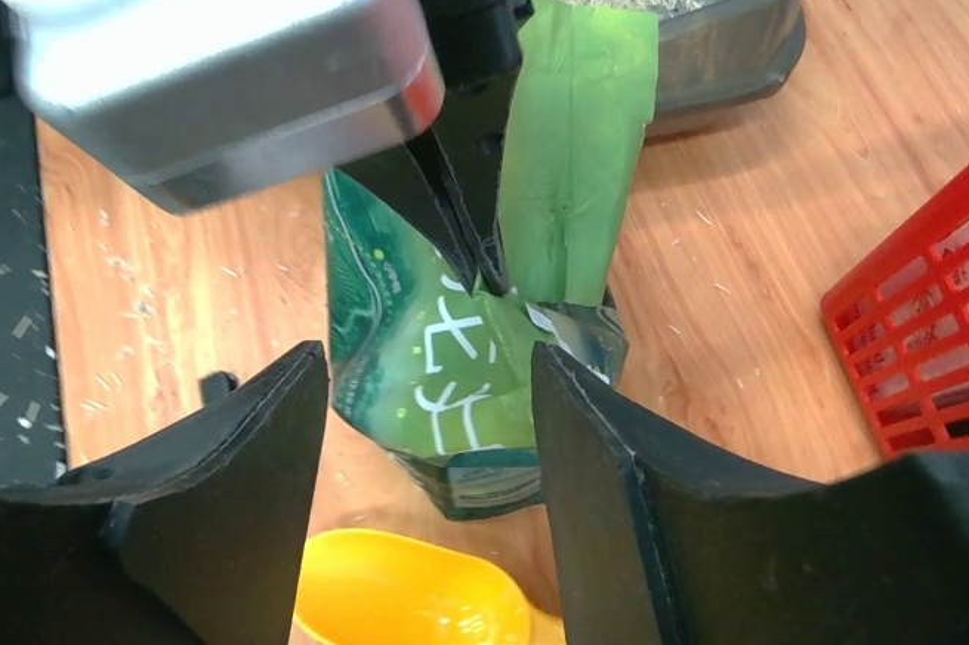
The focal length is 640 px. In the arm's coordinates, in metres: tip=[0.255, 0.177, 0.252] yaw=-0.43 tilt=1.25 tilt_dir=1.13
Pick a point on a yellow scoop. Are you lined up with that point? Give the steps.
Yellow scoop: pixel (394, 589)
Going straight down, the gripper lands at: (406, 419)
Offset right in the picture: about -0.007 m
Offset up in the picture: about -0.064 m
Picture right, in the arm's axes = (cos(yaw), sin(yaw)) = (cos(-0.43), sin(-0.43)) = (0.909, -0.417)
Picture up, in the arm's axes = (-sin(yaw), cos(yaw)) = (0.417, 0.909)
Move = offset right * picture right + offset up * picture up = -0.007 * (0.909, -0.417) + (-0.064) * (0.417, 0.909) = (-0.033, -0.055) m
New position = tip + move = (0.255, 0.177) + (-0.033, -0.055) = (0.222, 0.122) m
Distance to move = sqrt((-0.033)^2 + (-0.055)^2) = 0.064 m
Lined up (within 0.02 m)? 0.064 >= 0.02, so no
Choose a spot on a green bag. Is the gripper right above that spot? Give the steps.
Green bag: pixel (432, 342)
Going straight down, the gripper lands at: (406, 419)
Offset right in the picture: about 0.009 m
Offset up in the picture: about 0.028 m
Picture right, in the arm's axes = (cos(yaw), sin(yaw)) = (cos(-0.43), sin(-0.43)) = (0.909, -0.417)
Picture up, in the arm's axes = (-sin(yaw), cos(yaw)) = (0.417, 0.909)
Move = offset right * picture right + offset up * picture up = 0.009 * (0.909, -0.417) + 0.028 * (0.417, 0.909) = (0.020, 0.022) m
New position = tip + move = (0.255, 0.177) + (0.020, 0.022) = (0.275, 0.199) m
Distance to move = sqrt(0.020^2 + 0.022^2) = 0.030 m
Lined up (within 0.02 m)? 0.030 >= 0.02, so no
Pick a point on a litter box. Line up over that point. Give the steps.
Litter box: pixel (733, 45)
Going straight down, the gripper lands at: (406, 419)
Offset right in the picture: about 0.181 m
Offset up in the picture: about 0.218 m
Picture right, in the arm's axes = (cos(yaw), sin(yaw)) = (cos(-0.43), sin(-0.43)) = (0.909, -0.417)
Picture up, in the arm's axes = (-sin(yaw), cos(yaw)) = (0.417, 0.909)
Move = offset right * picture right + offset up * picture up = 0.181 * (0.909, -0.417) + 0.218 * (0.417, 0.909) = (0.255, 0.123) m
New position = tip + move = (0.255, 0.177) + (0.255, 0.123) = (0.510, 0.300) m
Distance to move = sqrt(0.255^2 + 0.123^2) = 0.283 m
Lined up before moving (within 0.02 m)? 0.283 >= 0.02, so no
